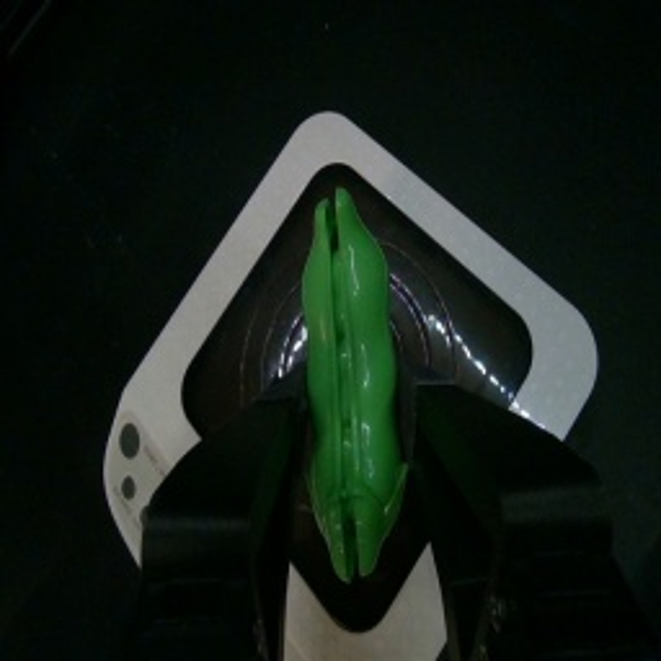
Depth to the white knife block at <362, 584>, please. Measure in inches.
There isn't a white knife block in this view.
